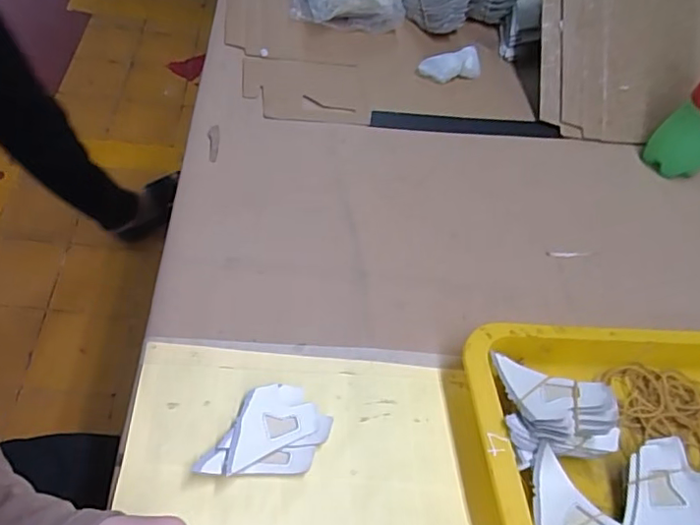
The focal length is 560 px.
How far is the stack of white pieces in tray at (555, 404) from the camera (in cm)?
40.5
